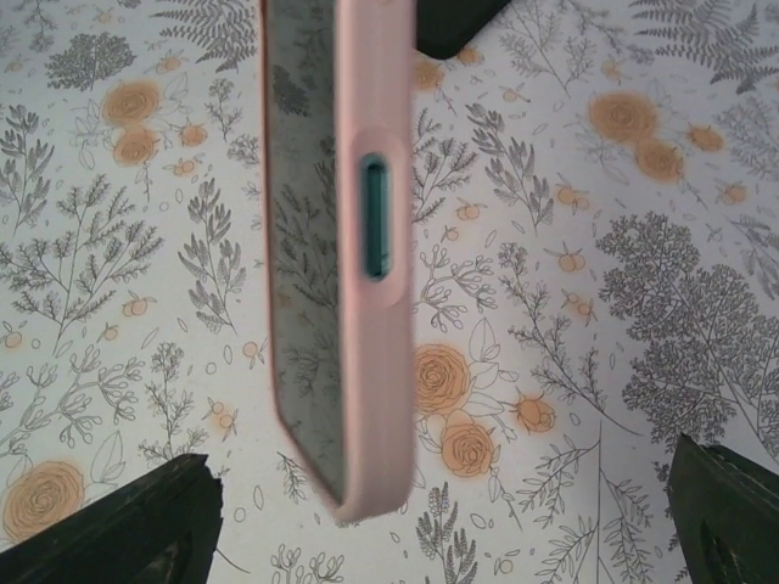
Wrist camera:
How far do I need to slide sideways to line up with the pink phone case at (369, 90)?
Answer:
1.3 centimeters to the left.
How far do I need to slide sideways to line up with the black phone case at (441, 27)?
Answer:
1.4 centimeters to the left.
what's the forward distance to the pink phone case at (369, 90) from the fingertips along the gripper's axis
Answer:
1.0 centimeters.
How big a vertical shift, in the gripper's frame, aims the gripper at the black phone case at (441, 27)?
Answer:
8.6 centimeters up.
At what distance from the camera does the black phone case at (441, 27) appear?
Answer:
37.5 centimeters.
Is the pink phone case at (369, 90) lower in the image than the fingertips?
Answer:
No.
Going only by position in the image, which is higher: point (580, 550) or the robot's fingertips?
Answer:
The robot's fingertips.
